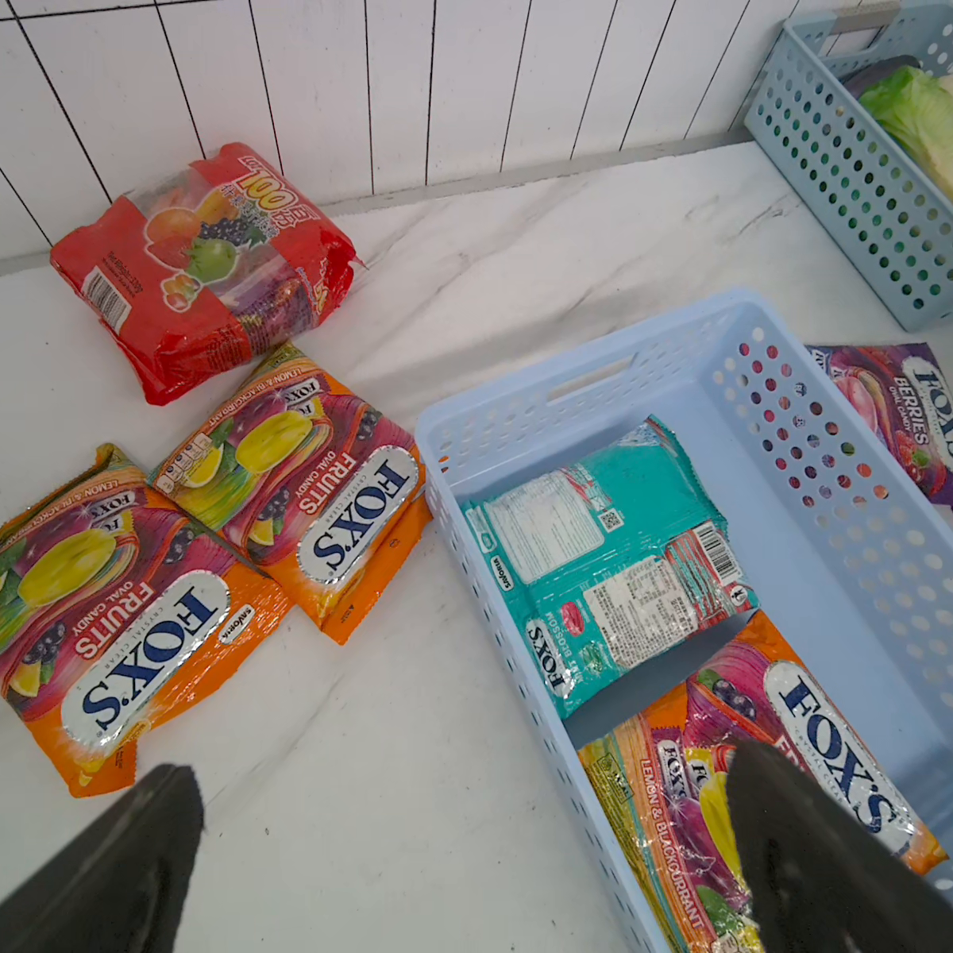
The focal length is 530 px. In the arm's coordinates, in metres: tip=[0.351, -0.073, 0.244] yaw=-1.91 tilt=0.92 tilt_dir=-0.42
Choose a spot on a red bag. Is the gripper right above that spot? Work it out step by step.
Red bag: at (207, 264)
Going straight down, the gripper lands at: (386, 759)
Offset right in the picture: about -0.128 m
Offset up in the picture: about 0.272 m
Picture right, in the arm's axes = (cos(yaw), sin(yaw)) = (cos(-1.91), sin(-1.91)) = (-0.333, -0.943)
Picture up, in the arm's axes = (-sin(yaw), cos(yaw)) = (0.943, -0.333)
Move = offset right * picture right + offset up * picture up = -0.128 * (-0.333, -0.943) + 0.272 * (0.943, -0.333) = (0.299, 0.030) m
New position = tip + move = (0.351, -0.073) + (0.299, 0.030) = (0.650, -0.043) m
Distance to move = sqrt(0.299^2 + 0.030^2) = 0.301 m
Lined up (within 0.02 m)? 0.301 >= 0.02, so no
